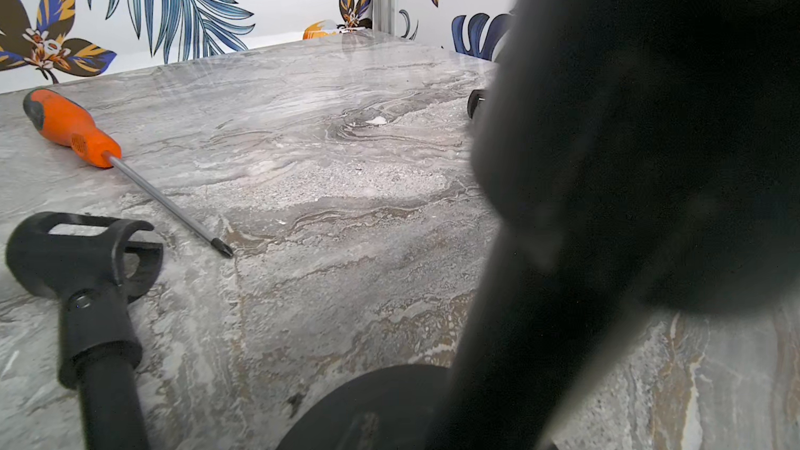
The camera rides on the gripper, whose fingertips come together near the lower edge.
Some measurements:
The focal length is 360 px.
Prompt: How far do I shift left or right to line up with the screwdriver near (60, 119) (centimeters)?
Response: 27.1 cm left, roughly.

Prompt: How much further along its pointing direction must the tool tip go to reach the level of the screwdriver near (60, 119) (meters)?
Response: Approximately 0.208 m.

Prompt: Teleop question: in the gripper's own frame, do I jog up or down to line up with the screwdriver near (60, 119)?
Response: It's up in the gripper's frame.

